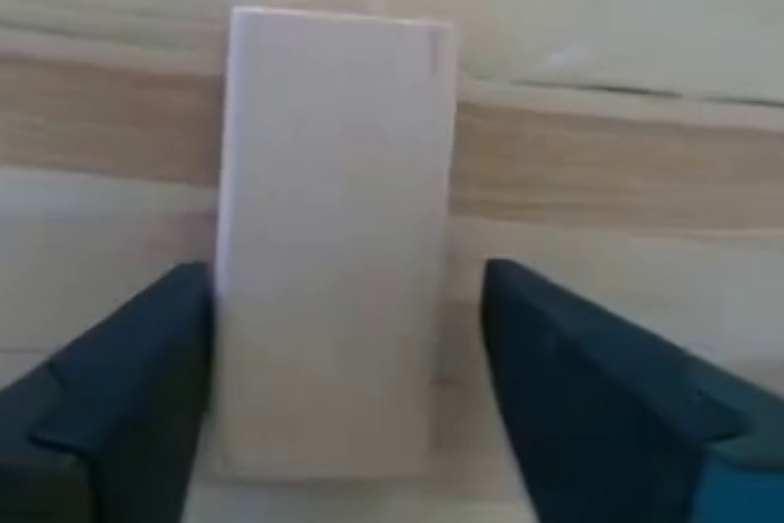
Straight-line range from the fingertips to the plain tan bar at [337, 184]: 1.6 centimeters.
